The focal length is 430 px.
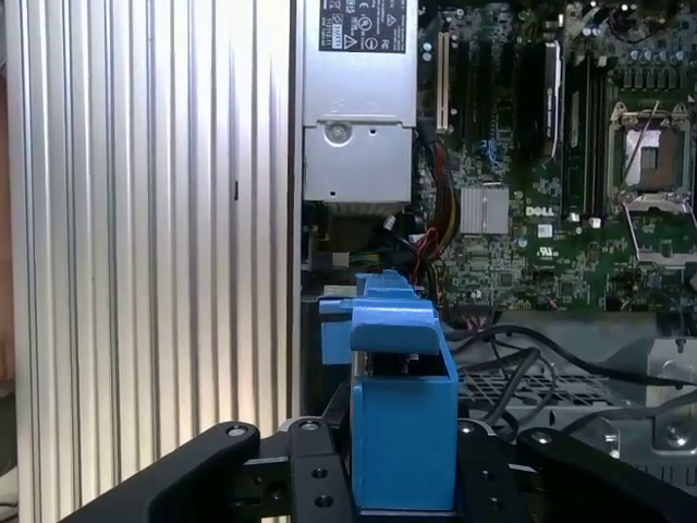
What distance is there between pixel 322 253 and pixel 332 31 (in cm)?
13.1

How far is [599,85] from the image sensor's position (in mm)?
385

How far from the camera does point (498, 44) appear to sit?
0.385 m

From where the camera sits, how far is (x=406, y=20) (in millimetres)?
242

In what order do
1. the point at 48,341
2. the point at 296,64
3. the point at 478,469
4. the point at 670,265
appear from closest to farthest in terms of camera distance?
the point at 478,469 < the point at 296,64 < the point at 670,265 < the point at 48,341

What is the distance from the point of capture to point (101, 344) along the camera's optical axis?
1.300ft

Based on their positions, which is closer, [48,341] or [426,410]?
[426,410]

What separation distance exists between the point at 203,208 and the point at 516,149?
0.965 ft

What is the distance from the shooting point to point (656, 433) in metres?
0.325

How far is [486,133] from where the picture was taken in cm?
39.0

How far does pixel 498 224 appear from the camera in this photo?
1.281ft

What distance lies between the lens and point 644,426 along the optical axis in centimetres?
32.5

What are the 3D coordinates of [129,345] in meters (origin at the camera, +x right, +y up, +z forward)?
(-0.203, -0.073, 0.398)

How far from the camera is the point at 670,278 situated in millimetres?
404

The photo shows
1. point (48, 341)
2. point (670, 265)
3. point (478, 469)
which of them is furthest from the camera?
point (48, 341)

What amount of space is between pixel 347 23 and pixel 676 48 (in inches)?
13.48

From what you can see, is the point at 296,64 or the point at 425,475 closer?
the point at 425,475

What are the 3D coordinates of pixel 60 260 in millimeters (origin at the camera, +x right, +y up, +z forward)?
(-266, 6, 395)

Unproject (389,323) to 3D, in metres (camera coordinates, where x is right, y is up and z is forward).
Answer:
(0.010, -0.013, 0.101)

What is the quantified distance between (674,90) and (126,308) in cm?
54.6

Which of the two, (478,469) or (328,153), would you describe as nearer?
(478,469)

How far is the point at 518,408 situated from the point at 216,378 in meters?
0.264

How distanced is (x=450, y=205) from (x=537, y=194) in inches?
4.75
